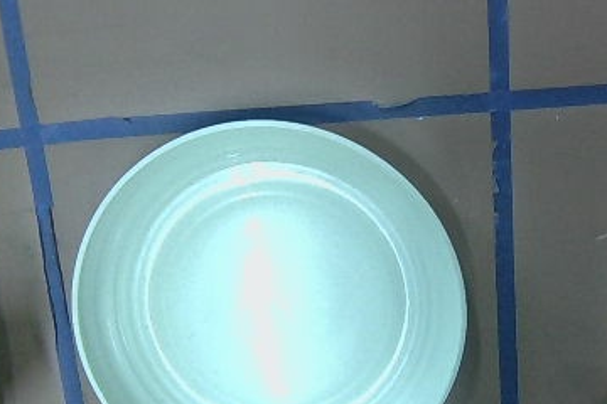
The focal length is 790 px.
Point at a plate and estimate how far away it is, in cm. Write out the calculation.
Pixel: (268, 290)
Edges: (91, 220), (447, 394)
Size in pixels = √((447 − 91)² + (394 − 220)²) = 396 px
Real size ≈ 19.8 cm
Depth = focal length × real size / size in pixels = 790 × 19.8 / 396 = 39.5 cm
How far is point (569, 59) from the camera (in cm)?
39.0
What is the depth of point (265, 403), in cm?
42.6
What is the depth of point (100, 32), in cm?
39.2
